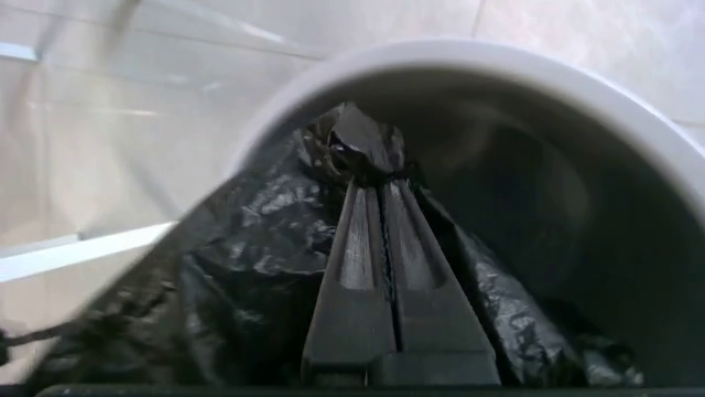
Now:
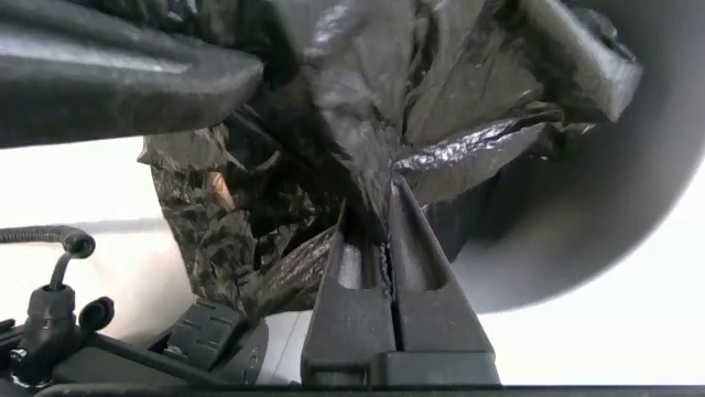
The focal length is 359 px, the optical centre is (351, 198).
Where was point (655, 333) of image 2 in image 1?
out of view
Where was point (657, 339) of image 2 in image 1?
out of view
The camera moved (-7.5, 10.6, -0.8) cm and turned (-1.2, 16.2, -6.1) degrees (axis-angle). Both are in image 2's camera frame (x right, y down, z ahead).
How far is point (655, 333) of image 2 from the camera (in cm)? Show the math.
Same point in image 1: out of view, so can't triangulate
Depth by eye ≈ 40.1 cm
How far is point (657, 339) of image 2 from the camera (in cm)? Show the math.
Same point in image 1: out of view, so can't triangulate
Depth by eye ≈ 40.1 cm
